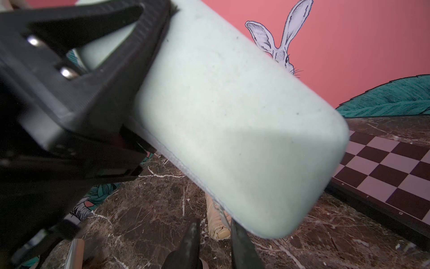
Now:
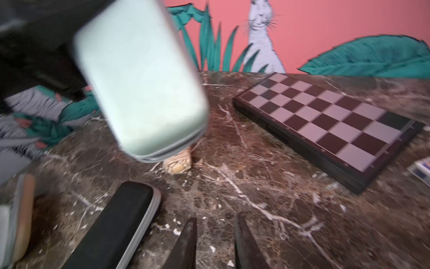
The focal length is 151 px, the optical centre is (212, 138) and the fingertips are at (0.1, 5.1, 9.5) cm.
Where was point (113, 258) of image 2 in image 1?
out of view
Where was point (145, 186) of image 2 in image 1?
[194, 259]
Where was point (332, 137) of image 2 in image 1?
[405, 194]
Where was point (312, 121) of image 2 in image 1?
[370, 175]
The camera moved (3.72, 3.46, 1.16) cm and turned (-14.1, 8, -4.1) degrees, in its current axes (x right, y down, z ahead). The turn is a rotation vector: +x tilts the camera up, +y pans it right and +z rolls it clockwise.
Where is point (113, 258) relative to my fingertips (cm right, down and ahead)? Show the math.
Same point in image 1: out of view, so can't triangulate
Estimated depth ≈ 19.3 cm
Right of the camera ≈ -12.8 cm
Down from the camera ≈ 14.3 cm
Offset = (right, down, depth) - fingertips = (-12.8, 14.3, 19.3) - (0.1, 5.1, 9.5) = (-12.9, 9.2, 9.8) cm
Between the fingers? no
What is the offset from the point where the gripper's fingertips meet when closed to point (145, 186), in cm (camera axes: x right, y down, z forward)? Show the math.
Same point in image 1: (194, 259)
Lens distortion: small
Without the rotation = (194, 259) rotated by (14.1, -8, 4.1) degrees = (170, 207)
Disparity in x = 170 - 145 = 25 px
Pixels from centre = 170 - 212 = -42 px
Depth = (focal length · move right - pixels from centre · move ahead) / disparity = (151 · 3.72 - (-42) · 1.16) / 25 = (561.72 - (-48.72)) / 25 = 610.44 / 25 = 24.4 cm
Right of the camera ≈ -10.9 cm
Down from the camera ≈ 7.3 cm
Offset = (right, down, depth) - fingertips = (-10.9, 7.3, 24.4) - (0.1, 5.1, 9.5) = (-11.0, 2.2, 14.9) cm
Between the fingers? no
